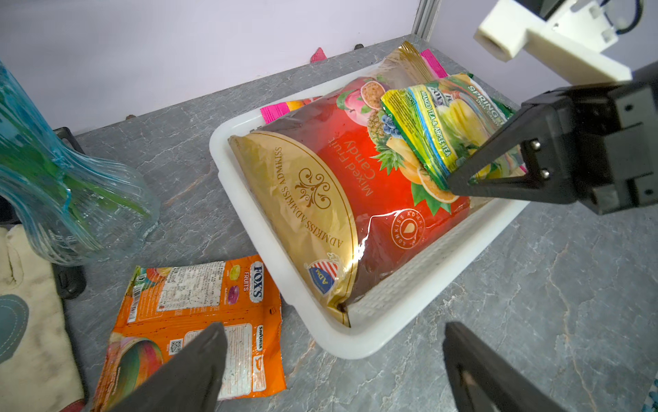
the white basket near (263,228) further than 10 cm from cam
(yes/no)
Yes.

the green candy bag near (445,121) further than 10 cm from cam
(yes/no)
Yes.

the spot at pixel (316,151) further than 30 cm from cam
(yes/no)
No.

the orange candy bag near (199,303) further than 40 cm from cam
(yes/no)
No.

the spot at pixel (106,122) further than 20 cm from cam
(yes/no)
Yes.

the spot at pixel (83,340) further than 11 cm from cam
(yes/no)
Yes.

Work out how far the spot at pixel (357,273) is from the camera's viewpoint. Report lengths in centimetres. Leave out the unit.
19.3

